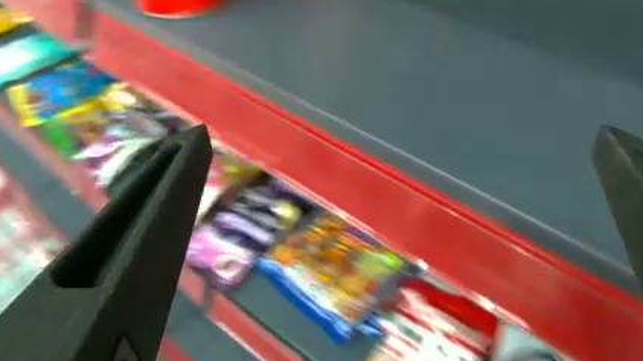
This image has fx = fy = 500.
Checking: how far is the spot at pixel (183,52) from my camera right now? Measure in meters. ~0.335 meters.
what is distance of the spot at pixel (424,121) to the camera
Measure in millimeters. ~274 millimeters.
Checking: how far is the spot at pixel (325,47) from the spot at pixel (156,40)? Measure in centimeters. ~11.4 centimeters.
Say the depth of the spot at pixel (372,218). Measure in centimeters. ~26.0 centimeters.
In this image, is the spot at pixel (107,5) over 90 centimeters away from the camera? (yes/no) No.
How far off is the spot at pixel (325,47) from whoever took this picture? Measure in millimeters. ~332 millimeters.
